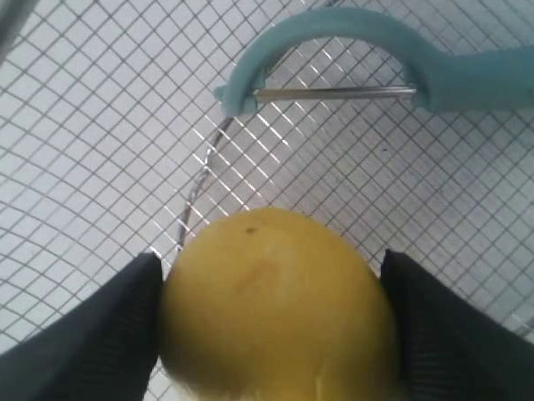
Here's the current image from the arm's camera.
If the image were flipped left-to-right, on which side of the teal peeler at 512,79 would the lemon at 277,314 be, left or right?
right
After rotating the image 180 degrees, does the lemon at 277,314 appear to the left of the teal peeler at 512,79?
no
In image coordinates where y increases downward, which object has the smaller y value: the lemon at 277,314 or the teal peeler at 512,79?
the teal peeler
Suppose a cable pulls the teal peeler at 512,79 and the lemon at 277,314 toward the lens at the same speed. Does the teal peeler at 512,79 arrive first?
no
